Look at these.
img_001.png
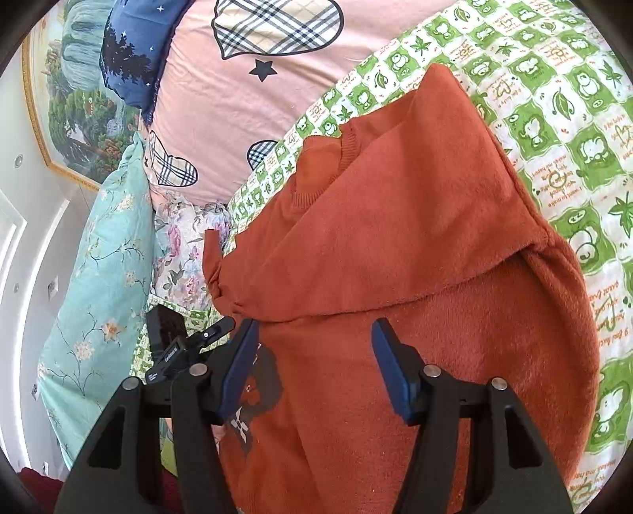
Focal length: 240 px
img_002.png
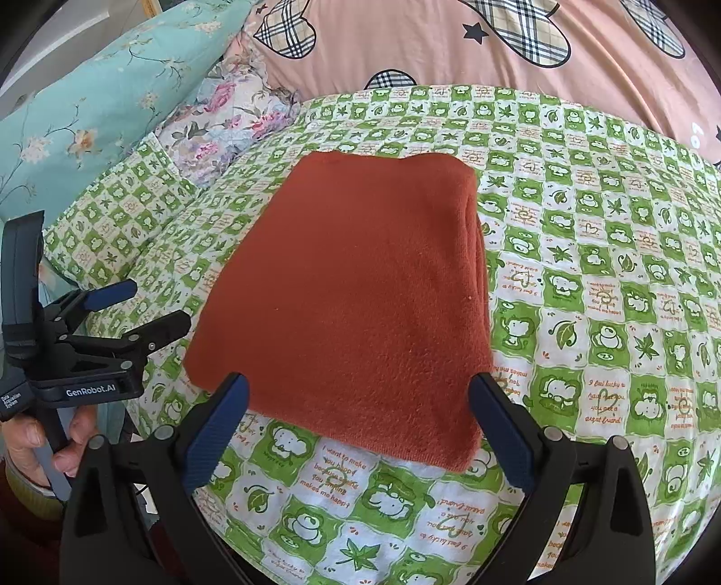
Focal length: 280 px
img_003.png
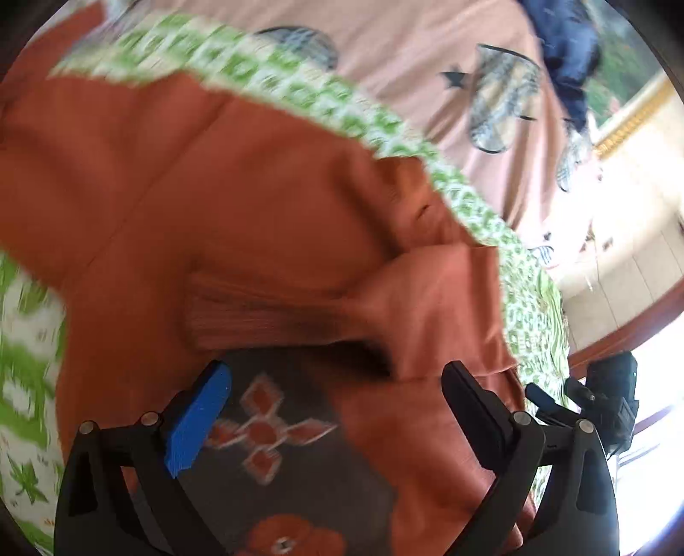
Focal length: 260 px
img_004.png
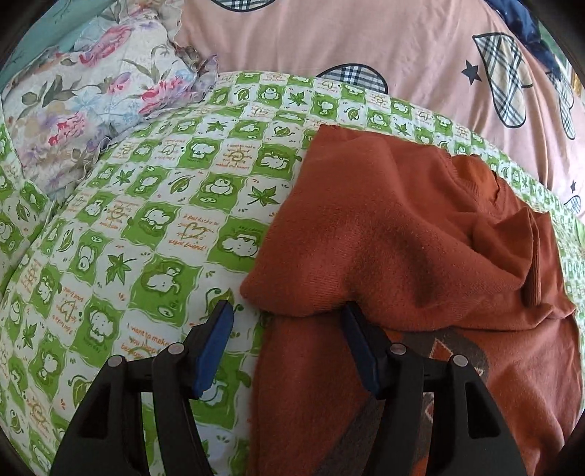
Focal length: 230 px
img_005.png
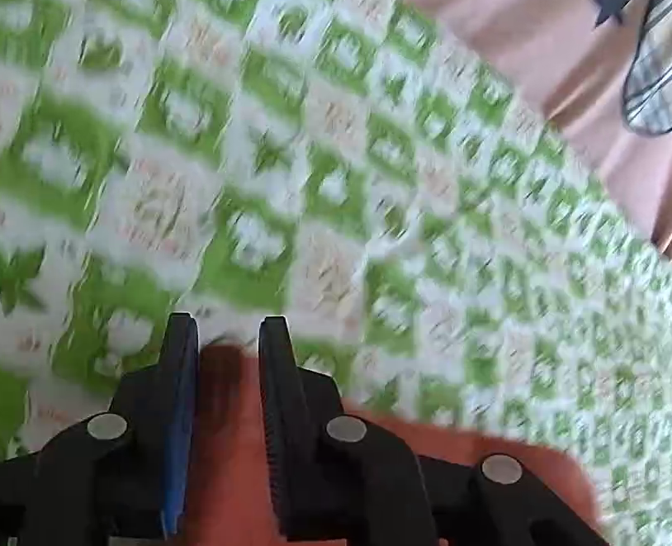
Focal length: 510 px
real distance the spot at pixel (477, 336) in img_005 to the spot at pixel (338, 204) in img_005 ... 5 in
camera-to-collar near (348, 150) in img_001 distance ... 11 in
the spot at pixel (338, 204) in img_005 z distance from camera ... 9 in
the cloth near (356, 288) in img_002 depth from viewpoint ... 8 in
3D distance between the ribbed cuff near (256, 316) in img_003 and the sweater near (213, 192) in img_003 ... 3 in
